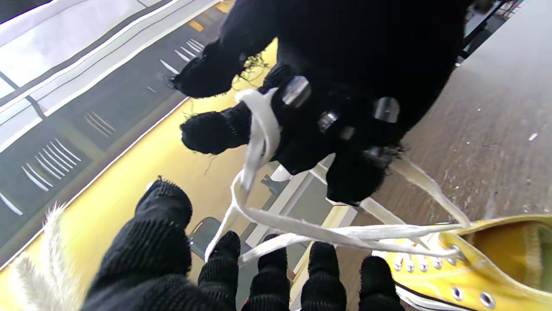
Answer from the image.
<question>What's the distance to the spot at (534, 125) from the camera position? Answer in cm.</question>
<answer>About 25.0 cm.</answer>
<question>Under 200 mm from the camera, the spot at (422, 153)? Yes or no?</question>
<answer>No</answer>
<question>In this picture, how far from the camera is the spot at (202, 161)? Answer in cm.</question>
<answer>55.3 cm from the camera.</answer>
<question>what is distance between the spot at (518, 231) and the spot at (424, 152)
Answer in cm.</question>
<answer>I'd say 33.9 cm.</answer>
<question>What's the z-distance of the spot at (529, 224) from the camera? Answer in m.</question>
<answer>Roughly 0.124 m from the viewpoint.</answer>
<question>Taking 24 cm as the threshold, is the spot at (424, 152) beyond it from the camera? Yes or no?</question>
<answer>Yes</answer>
